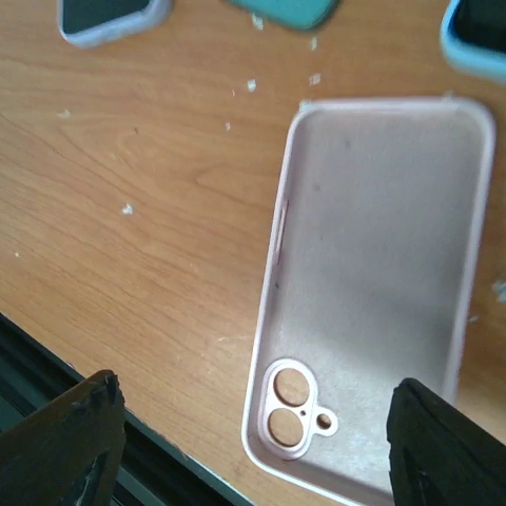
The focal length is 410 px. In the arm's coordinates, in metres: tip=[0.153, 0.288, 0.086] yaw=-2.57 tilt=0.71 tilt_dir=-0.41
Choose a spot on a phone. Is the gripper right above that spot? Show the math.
Phone: at (90, 23)
Going straight down, the gripper lands at: (344, 348)
Offset right in the image ~ -0.133 m
Offset up in the image ~ 0.172 m
Image right, in the arm's axes = (cos(yaw), sin(yaw)) = (cos(-2.57), sin(-2.57)) = (-0.841, -0.541)
Image up, in the arm's axes = (-sin(yaw), cos(yaw)) = (0.541, -0.841)
Move = offset right * image right + offset up * image up = -0.133 * (-0.841, -0.541) + 0.172 * (0.541, -0.841) = (0.205, -0.073) m
New position = tip + move = (0.153, 0.288) + (0.205, -0.073) = (0.358, 0.215) m
Length of the move = sqrt(0.205**2 + (-0.073)**2) = 0.218 m
Lined up (within 0.02 m)? 0.218 >= 0.02, so no
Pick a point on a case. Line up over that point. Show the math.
Case: at (385, 181)
Going straight down, the gripper lands at: (344, 348)
Offset right in the image ~ 0.018 m
Offset up in the image ~ 0.065 m
Image right, in the arm's axes = (cos(yaw), sin(yaw)) = (cos(-2.57), sin(-2.57)) = (-0.841, -0.541)
Image up, in the arm's axes = (-sin(yaw), cos(yaw)) = (0.541, -0.841)
Move = offset right * image right + offset up * image up = 0.018 * (-0.841, -0.541) + 0.065 * (0.541, -0.841) = (0.020, -0.064) m
New position = tip + move = (0.153, 0.288) + (0.020, -0.064) = (0.173, 0.224) m
Length of the move = sqrt(0.020**2 + (-0.064)**2) = 0.067 m
Lined up before the move (within 0.02 m)? 0.067 >= 0.02, so no
